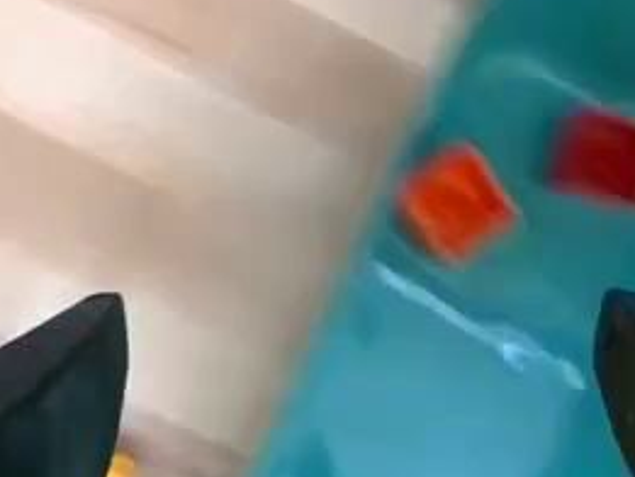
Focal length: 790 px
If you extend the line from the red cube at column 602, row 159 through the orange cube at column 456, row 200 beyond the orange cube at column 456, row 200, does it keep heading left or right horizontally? Left
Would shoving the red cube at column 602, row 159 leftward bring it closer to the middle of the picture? Yes
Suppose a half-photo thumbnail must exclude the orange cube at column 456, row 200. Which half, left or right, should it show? Left
